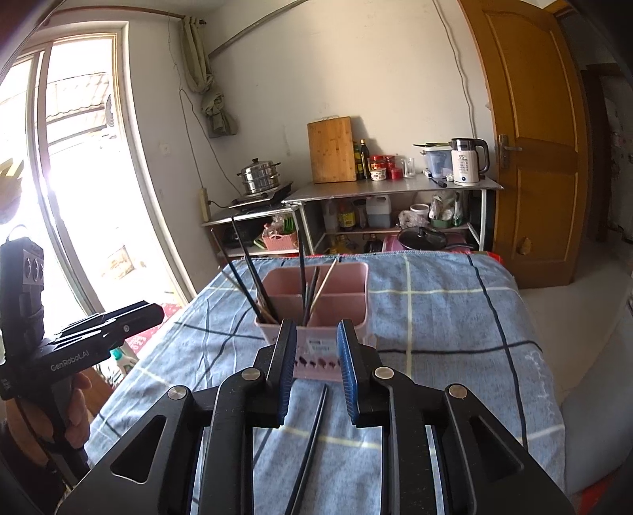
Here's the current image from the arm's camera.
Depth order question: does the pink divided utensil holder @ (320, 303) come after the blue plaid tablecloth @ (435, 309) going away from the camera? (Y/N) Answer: N
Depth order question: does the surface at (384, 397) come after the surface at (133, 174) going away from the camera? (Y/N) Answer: N
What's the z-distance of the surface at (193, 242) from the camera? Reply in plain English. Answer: The surface at (193, 242) sits 1492 millimeters from the camera.
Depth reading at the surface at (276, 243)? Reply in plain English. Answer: The surface at (276, 243) sits 1471 millimeters from the camera.
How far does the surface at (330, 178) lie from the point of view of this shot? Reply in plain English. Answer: The distance between the lens and the surface at (330, 178) is 1563 millimeters.
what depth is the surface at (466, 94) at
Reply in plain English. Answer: The range from the camera to the surface at (466, 94) is 1029 millimeters.
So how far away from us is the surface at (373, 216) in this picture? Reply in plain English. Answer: The camera is separated from the surface at (373, 216) by 1543 millimeters.
